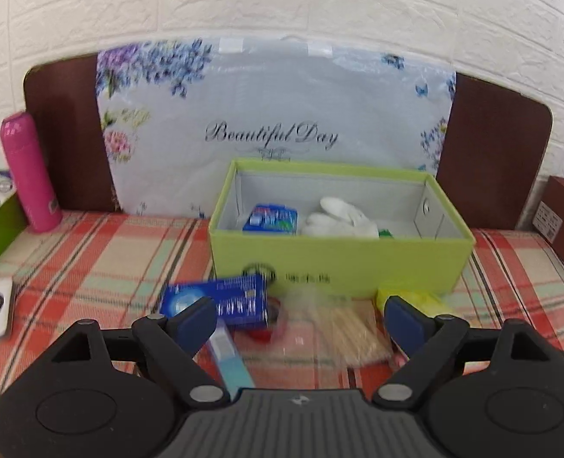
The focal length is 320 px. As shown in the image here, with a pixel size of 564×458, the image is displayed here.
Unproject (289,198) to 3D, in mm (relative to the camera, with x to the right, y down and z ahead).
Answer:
(10, -44, 450)

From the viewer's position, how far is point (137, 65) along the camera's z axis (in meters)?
0.345

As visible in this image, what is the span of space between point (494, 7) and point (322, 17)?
0.257 m

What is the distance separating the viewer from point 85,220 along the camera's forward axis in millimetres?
450

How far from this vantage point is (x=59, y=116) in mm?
381

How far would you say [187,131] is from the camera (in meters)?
0.398

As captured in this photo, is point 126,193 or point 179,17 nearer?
point 179,17

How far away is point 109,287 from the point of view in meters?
0.341

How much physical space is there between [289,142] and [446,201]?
0.711ft

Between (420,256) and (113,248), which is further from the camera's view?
(113,248)

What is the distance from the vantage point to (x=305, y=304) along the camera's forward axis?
0.343 m

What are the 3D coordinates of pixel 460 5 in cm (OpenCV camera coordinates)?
(23.6, -30.2, 30.3)

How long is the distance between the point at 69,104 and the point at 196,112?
209 millimetres

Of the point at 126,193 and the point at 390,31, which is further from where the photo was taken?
the point at 126,193

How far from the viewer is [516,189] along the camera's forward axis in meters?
0.435

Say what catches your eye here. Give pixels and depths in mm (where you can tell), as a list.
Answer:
- checked cloth (102, 259): 380 mm
- green box (339, 272): 324 mm
- green carton (385, 234)
- brown board (68, 134): 398 mm

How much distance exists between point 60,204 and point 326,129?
0.469 meters

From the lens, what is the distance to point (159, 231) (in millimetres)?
436
